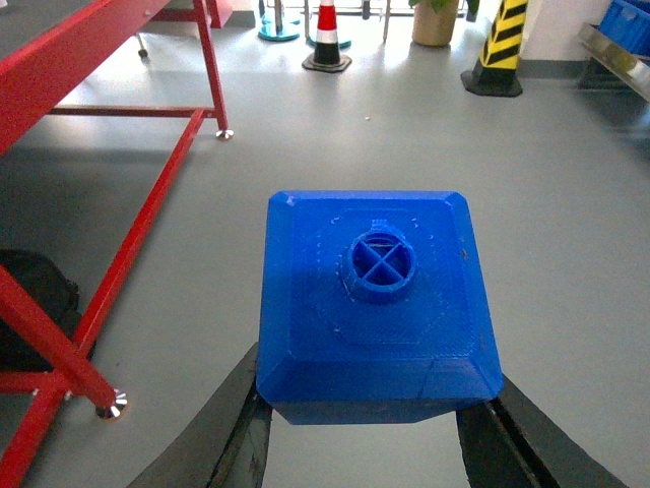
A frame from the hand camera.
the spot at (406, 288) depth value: 7.7 cm
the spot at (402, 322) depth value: 7.6 cm
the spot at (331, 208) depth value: 8.8 cm
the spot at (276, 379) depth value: 7.4 cm
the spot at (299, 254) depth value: 8.2 cm
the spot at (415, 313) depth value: 7.7 cm
